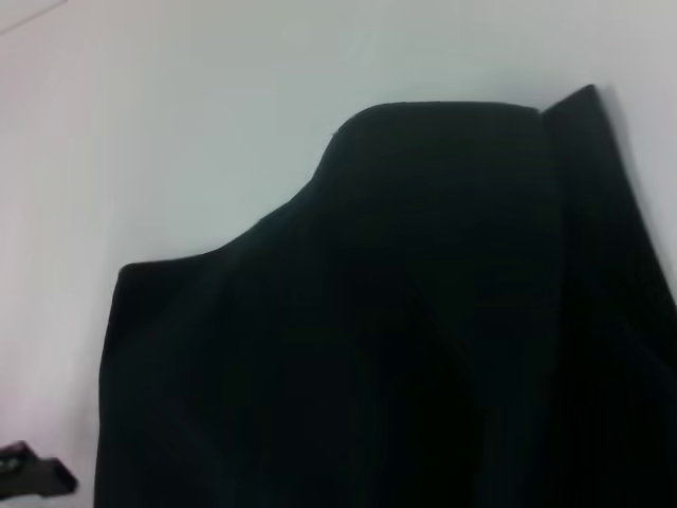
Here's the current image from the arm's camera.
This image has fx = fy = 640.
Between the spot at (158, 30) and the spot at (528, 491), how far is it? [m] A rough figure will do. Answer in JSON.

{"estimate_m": 0.39}

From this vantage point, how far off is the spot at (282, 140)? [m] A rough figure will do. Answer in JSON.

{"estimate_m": 0.34}

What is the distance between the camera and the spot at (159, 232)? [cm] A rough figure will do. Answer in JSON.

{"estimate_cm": 38}

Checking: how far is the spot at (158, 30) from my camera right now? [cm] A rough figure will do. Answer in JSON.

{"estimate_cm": 46}

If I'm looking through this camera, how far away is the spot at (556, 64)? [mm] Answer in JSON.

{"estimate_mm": 260}

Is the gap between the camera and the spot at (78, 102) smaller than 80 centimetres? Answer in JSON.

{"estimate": true}

